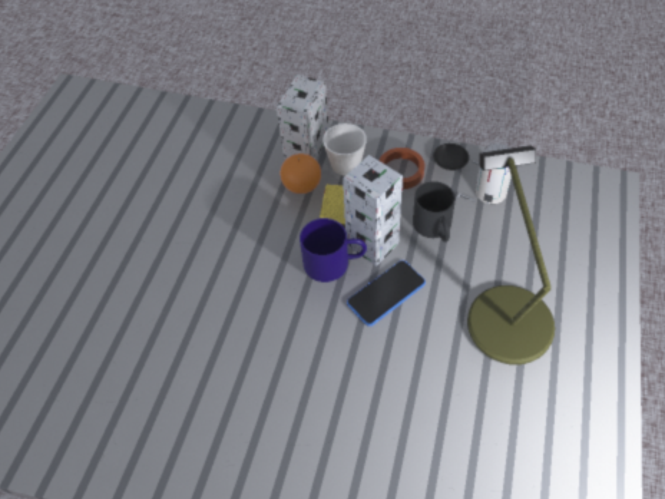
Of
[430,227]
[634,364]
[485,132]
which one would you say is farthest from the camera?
[485,132]

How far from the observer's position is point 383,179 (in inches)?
46.29

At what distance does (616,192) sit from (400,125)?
1.242 m

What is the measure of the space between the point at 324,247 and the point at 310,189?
132mm

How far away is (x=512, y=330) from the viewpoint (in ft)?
3.975

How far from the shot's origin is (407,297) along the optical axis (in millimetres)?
1275

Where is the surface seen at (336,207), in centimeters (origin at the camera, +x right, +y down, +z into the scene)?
(0.9, -8.5, 136.3)

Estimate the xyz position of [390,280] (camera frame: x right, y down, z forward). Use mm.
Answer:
(112, 58, 1296)

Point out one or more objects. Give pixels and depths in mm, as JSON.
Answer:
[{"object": "box", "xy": [373, 208], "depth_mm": 1180}, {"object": "mug", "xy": [326, 243], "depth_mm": 1349}, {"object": "cup", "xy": [344, 142], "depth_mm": 1467}, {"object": "bowl", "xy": [450, 157], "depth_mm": 1470}]

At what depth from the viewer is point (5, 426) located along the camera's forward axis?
118.7 centimetres

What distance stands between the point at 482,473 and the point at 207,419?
0.460 meters

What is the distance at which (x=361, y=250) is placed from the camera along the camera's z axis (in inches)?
50.95

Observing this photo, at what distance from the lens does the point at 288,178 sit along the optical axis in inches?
54.47

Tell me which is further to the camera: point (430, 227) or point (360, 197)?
point (430, 227)

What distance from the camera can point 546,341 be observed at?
119.5cm

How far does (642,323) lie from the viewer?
6.644ft

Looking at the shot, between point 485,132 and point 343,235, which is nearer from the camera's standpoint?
point 343,235

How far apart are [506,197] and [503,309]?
0.923 ft
